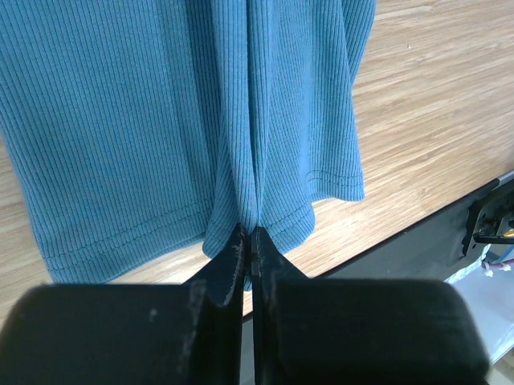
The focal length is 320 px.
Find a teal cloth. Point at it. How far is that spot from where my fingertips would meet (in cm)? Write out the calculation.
Where the fingertips would meet: at (250, 232), depth ~ 14.9 cm
Teal cloth: at (163, 123), depth ~ 13.6 cm
Forward = object depth - fingertip depth = 13.6 - 14.9 = -1.3 cm
Right of the fingertips ~ -3.7 cm
Down from the fingertips ~ -4.9 cm
Straight-line distance = sqrt(forward**2 + right**2 + down**2) = sqrt((-1.3)**2 + (-3.7)**2 + (-4.9)**2) = 6.3 cm
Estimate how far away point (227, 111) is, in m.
0.134
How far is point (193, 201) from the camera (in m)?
0.155
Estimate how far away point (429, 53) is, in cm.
19.3
